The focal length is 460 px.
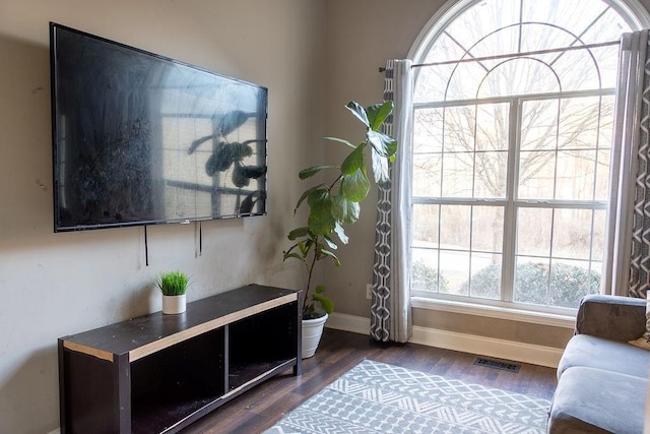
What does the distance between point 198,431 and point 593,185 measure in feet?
9.42

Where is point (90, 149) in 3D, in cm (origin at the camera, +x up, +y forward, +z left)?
(29, 199, 101)

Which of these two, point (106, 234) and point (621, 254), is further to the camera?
point (621, 254)

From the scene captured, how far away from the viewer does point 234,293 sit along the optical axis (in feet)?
9.56

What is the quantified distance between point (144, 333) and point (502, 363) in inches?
94.9

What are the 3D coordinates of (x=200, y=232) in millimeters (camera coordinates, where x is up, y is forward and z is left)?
(-92, 2793, 755)

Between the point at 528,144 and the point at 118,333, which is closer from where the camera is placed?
the point at 118,333

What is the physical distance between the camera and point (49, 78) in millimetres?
1994

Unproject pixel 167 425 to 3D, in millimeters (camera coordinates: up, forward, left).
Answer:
(-966, 2137, 733)

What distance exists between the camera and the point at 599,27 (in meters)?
3.05

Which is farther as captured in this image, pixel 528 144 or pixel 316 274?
pixel 316 274

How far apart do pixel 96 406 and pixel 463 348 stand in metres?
2.53

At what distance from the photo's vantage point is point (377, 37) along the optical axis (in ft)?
12.1

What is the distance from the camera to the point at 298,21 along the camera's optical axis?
3.58m

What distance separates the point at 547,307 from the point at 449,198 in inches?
40.9

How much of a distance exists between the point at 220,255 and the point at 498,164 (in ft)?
6.84

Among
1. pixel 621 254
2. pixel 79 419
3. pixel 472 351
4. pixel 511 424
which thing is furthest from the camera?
pixel 472 351

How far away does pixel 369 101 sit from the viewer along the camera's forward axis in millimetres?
3760

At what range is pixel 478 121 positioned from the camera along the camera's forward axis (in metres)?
3.43

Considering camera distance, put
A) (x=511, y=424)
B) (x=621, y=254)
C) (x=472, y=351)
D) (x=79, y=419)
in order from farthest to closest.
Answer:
1. (x=472, y=351)
2. (x=621, y=254)
3. (x=511, y=424)
4. (x=79, y=419)

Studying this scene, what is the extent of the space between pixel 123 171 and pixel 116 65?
47 cm

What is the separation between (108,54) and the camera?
2.04 metres

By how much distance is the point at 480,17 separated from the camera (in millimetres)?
3406
